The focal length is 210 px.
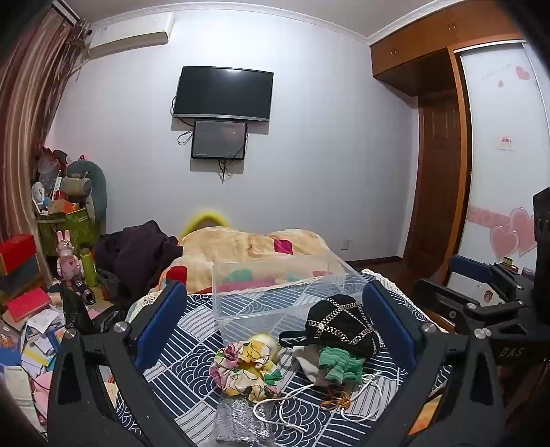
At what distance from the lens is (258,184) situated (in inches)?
65.34

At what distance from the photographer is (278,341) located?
0.290 meters

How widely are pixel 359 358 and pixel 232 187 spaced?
1.536 metres

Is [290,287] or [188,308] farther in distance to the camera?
[290,287]

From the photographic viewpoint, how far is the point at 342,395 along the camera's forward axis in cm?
19.0

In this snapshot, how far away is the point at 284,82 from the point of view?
4.869 feet

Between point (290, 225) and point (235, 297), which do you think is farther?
point (290, 225)

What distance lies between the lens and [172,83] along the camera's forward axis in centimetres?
125.7

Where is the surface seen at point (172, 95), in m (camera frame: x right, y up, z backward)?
(-0.805, 0.995, -1.288)

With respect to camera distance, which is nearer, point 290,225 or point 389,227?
point 290,225

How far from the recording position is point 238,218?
1686mm

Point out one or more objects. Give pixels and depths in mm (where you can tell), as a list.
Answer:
- clear plastic box [275,292]
- pale yellow ball [266,340]: 254 mm
- silvery pouch [237,423]
- bed [193,330]: 307 mm
- blanket [241,248]: 856 mm
- white cord [277,409]

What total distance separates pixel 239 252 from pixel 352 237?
1.518m

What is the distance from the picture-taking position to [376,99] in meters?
1.735

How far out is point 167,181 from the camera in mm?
1457

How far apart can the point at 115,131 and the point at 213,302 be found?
1.736 m

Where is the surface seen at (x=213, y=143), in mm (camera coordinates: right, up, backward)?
(-450, 572, -1418)

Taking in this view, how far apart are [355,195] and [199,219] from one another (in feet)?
4.683
